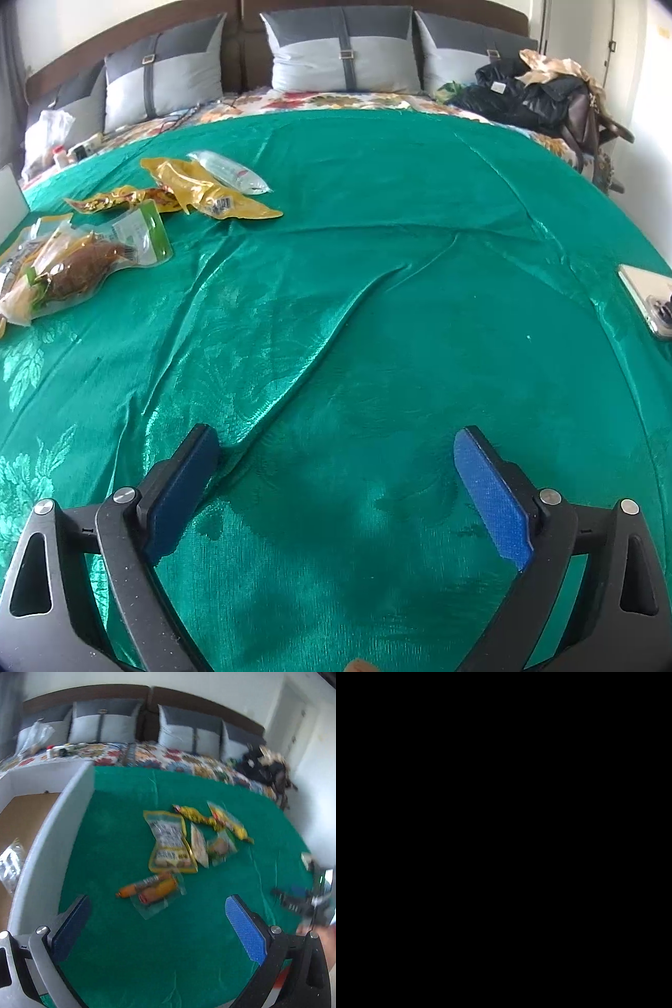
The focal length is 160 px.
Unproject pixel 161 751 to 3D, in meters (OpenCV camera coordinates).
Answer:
(-0.039, -0.643, 1.033)

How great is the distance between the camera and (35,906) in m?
0.12

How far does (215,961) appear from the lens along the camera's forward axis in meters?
0.19

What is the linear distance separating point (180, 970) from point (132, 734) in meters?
1.40

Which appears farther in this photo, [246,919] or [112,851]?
[112,851]

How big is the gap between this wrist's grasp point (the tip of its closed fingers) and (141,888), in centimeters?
11.7

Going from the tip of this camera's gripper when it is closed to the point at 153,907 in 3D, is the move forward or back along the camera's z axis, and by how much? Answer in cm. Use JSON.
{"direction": "forward", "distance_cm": 10.6}

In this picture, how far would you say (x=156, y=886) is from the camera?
24.2cm

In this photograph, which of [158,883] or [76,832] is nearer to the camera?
[158,883]

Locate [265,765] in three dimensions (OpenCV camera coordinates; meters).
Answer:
(0.891, -0.687, 1.132)

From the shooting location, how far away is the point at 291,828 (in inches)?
22.89

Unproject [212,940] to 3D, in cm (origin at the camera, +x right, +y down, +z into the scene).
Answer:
(7.5, 16.0, 21.2)

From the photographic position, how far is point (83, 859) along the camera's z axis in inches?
10.26

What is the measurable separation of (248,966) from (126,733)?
1.42m

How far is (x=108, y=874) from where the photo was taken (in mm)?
254

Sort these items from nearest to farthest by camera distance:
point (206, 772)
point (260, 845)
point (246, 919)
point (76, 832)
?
point (246, 919) < point (76, 832) < point (260, 845) < point (206, 772)

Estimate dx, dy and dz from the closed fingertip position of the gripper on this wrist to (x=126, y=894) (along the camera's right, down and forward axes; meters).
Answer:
(-0.055, 0.040, 0.100)

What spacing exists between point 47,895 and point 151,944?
6.38 inches

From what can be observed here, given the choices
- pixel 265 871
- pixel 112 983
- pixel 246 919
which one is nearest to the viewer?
pixel 246 919

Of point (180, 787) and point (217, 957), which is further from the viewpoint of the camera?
point (180, 787)

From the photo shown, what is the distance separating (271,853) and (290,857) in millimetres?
105

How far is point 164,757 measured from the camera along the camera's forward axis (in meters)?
0.95

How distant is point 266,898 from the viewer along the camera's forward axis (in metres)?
0.29

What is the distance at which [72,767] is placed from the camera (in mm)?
333

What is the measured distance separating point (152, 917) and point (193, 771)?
873mm

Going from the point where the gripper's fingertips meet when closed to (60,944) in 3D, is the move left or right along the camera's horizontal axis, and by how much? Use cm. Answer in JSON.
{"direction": "left", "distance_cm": 4.5}

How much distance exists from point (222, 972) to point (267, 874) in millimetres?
263
